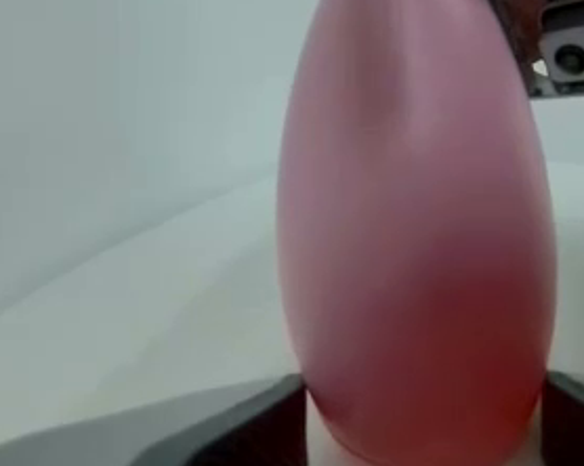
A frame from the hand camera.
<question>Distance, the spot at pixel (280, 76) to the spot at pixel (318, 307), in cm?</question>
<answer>Close to 50.0 centimetres.</answer>
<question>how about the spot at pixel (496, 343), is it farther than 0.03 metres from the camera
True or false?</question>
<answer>true</answer>
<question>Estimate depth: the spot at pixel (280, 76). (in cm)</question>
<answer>It's roughly 49.3 centimetres from the lens.</answer>
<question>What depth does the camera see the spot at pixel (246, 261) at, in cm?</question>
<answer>It's roughly 26.3 centimetres from the lens.</answer>
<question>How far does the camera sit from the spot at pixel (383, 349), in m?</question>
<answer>Depth: 0.060 metres.</answer>
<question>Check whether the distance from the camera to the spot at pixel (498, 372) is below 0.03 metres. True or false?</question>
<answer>false</answer>
